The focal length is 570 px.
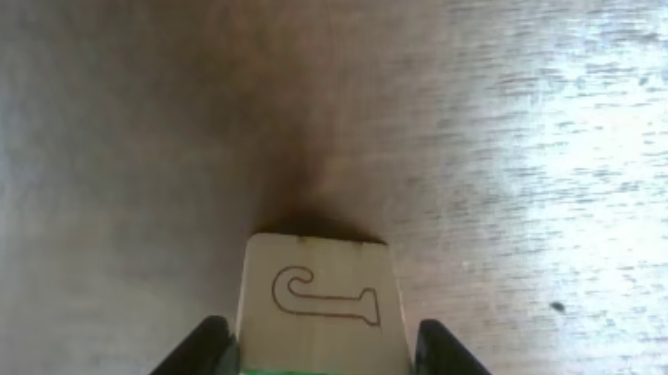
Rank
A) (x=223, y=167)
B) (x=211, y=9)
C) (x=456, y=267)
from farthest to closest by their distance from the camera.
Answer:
1. (x=456, y=267)
2. (x=223, y=167)
3. (x=211, y=9)

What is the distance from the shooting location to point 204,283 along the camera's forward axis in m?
0.126

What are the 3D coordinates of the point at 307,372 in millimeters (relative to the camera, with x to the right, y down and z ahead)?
(-4, 28, 89)

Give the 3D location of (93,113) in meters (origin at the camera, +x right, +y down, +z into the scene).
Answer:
(-0.041, -0.013, 0.096)

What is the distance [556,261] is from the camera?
0.127 m

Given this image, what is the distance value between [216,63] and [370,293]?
0.049 metres

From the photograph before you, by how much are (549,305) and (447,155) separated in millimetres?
55

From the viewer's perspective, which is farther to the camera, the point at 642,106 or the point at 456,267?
the point at 456,267

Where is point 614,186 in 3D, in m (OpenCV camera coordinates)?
(0.055, 0.000, 0.113)

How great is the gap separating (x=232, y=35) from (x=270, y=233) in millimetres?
44

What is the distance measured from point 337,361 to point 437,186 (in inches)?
1.53

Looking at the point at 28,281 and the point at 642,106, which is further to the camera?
the point at 28,281

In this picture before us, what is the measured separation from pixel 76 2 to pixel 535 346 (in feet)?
0.426

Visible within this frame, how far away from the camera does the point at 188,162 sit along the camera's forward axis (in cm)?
10.4

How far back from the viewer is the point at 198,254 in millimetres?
120

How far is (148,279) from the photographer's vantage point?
0.409 ft

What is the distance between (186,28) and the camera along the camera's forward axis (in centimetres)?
8.6

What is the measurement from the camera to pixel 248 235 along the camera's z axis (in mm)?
117

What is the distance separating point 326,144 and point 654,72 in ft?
0.188

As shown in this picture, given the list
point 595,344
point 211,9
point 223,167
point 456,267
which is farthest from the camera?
point 595,344

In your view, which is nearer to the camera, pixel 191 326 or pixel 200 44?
pixel 200 44

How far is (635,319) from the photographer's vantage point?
0.142m

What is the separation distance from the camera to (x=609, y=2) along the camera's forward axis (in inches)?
3.43
